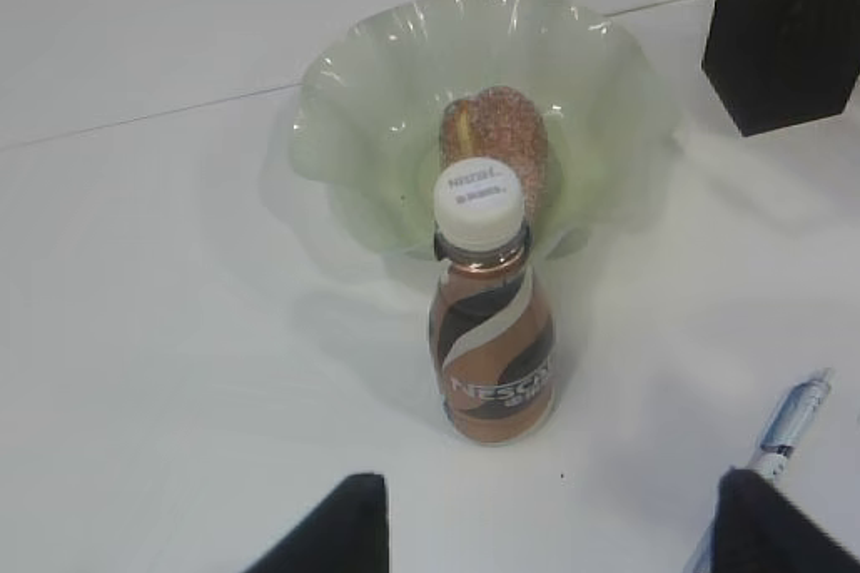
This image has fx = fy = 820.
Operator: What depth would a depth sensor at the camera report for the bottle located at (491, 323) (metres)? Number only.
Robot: 0.325
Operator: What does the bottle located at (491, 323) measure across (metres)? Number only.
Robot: 0.047
